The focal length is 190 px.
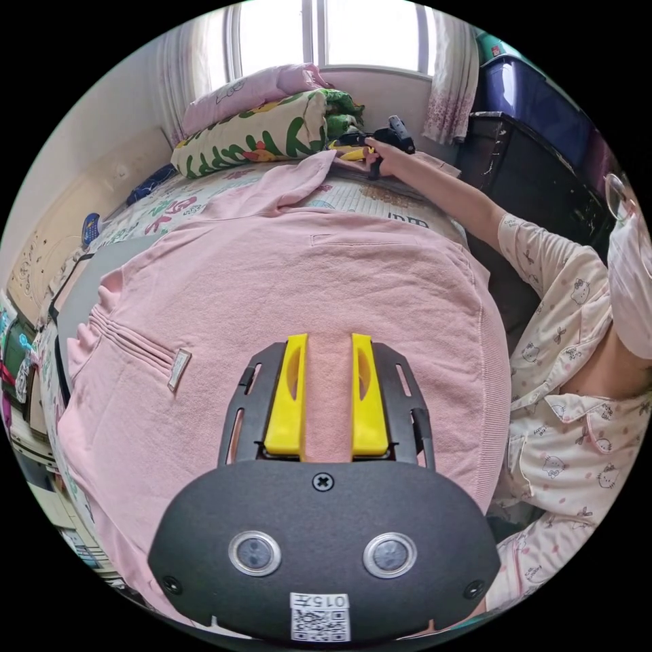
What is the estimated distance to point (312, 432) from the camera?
5.25 inches

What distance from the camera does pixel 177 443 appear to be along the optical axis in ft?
0.41

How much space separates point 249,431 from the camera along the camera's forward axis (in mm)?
64

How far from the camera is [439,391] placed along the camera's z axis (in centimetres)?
14.9

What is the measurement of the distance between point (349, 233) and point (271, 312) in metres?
0.16

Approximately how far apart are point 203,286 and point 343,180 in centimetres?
43.2

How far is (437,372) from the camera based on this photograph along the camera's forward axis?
0.515ft

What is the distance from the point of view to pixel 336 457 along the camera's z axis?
0.409 ft

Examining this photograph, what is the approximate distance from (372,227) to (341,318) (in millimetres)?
179

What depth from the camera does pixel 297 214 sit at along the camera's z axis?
0.933 ft

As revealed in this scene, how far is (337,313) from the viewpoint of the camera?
187 mm

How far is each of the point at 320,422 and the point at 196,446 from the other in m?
0.12

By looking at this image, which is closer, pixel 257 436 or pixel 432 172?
pixel 257 436

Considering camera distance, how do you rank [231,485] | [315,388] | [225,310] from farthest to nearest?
[225,310]
[315,388]
[231,485]

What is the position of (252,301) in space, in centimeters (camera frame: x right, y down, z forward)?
(-8.3, -3.3, 19.4)

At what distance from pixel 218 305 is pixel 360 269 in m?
0.17

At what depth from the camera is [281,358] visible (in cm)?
9.9

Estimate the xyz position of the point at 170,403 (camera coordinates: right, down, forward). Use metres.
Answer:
(-0.157, 0.070, 0.139)

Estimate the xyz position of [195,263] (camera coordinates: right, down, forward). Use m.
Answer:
(-0.199, -0.101, 0.229)

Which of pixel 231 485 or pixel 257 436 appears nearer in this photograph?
pixel 231 485

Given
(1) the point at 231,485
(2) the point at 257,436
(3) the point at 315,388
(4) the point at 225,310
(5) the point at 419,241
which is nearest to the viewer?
(1) the point at 231,485

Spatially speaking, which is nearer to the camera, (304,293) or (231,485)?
(231,485)

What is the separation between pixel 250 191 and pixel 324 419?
49.6cm
